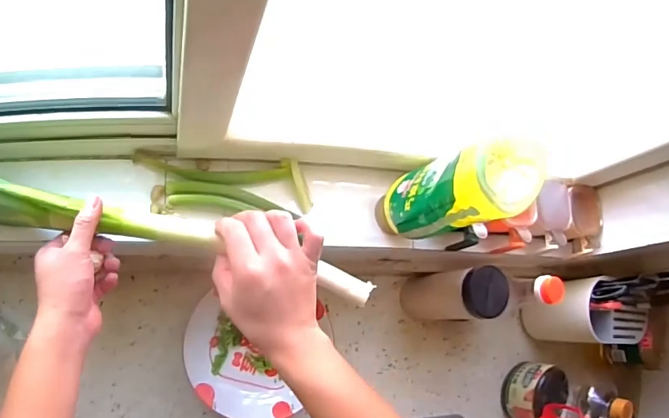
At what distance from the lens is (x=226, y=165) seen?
0.555 metres

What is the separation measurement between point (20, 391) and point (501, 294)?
0.545 meters

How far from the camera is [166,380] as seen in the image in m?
0.618

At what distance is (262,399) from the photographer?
2.048 ft

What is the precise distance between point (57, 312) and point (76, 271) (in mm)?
43

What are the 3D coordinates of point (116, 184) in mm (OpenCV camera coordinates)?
(-236, -31, 504)

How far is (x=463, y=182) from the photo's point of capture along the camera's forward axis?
40.4 centimetres

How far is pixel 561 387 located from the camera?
2.320ft

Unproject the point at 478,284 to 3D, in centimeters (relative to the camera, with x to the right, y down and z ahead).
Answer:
(18.0, 8.4, 58.3)

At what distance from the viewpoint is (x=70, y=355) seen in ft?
1.217

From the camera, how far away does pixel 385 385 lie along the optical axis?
0.722m

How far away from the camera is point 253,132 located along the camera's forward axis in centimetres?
51.0

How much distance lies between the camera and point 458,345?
0.776 m

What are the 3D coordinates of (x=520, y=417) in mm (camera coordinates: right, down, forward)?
(331, 320, 733)
